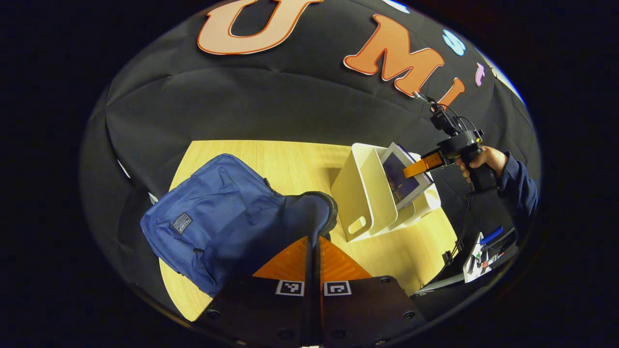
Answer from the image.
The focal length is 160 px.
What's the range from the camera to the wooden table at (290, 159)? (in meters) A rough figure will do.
0.56 meters
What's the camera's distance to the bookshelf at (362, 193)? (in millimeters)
340 millimeters
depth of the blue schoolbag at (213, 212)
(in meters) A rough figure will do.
0.28 meters
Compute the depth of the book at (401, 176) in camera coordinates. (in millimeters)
351 millimeters
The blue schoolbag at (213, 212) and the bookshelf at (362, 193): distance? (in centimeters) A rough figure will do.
34 centimeters
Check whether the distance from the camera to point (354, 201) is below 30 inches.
yes
